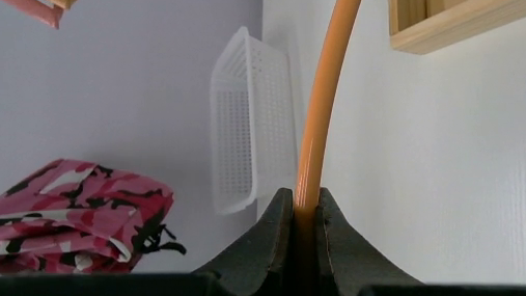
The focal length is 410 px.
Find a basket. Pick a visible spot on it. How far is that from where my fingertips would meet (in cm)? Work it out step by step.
Where the fingertips would meet: at (305, 194), depth ≈ 14.9 cm
Basket: at (254, 145), depth ≈ 72.3 cm
Forward = object depth − fingertip depth = 72.3 − 14.9 = 57.4 cm
Right of the fingertips ≈ -10.4 cm
Down from the fingertips ≈ -0.9 cm
Straight-line distance = √(forward² + right² + down²) = √(57.4² + (-10.4)² + (-0.9)²) = 58.3 cm
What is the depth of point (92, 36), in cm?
88.2
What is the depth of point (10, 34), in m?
0.808
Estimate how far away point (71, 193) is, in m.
0.685
